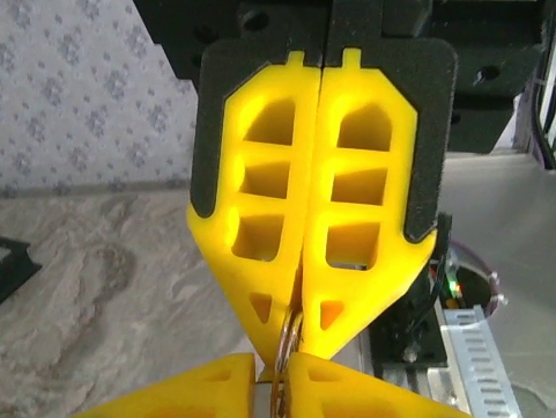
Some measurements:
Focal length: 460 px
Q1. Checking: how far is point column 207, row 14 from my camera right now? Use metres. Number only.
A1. 0.112

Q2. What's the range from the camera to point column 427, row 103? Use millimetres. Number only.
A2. 89

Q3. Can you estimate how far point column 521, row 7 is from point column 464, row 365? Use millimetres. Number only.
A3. 394

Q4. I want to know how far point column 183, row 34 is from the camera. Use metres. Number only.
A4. 0.120

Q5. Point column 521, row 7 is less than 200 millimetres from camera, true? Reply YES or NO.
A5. YES.

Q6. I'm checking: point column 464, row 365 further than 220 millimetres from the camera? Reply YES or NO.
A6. YES.

